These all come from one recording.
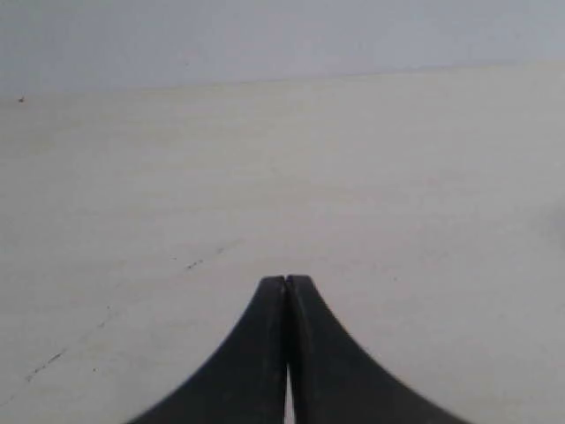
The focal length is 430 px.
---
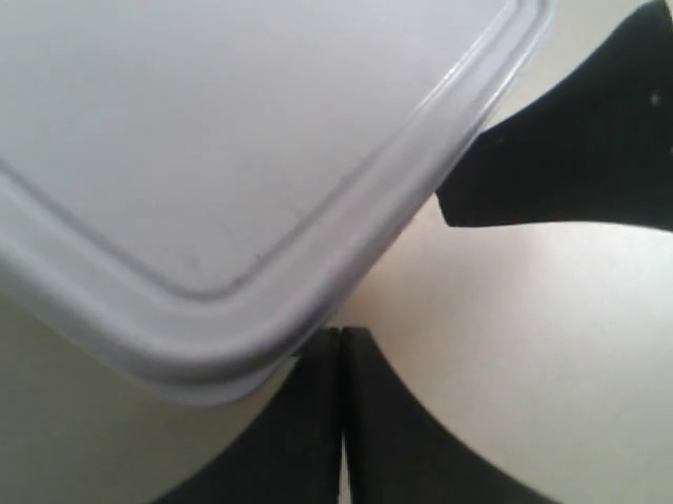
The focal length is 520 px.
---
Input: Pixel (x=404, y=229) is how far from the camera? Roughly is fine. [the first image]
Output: 39 cm.
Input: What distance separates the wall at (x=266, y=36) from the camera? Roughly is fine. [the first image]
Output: 61 cm.
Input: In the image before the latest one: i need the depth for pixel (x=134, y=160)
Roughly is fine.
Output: 48 cm.
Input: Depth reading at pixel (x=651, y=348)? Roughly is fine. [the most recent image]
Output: 20 cm.
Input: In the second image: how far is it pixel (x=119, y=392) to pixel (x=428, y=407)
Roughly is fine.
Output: 9 cm.
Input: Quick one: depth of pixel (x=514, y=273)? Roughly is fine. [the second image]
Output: 20 cm.
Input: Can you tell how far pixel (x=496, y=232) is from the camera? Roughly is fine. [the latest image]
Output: 20 cm.
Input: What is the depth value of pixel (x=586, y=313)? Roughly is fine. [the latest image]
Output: 20 cm.
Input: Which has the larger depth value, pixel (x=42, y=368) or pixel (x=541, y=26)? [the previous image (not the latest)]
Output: Pixel (x=541, y=26).
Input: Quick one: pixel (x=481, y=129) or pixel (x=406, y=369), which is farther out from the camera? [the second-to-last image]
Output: Pixel (x=481, y=129).
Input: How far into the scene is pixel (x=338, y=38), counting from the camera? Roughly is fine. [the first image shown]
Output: 63 cm.
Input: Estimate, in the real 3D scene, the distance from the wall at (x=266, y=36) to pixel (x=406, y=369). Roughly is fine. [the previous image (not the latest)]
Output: 48 cm.
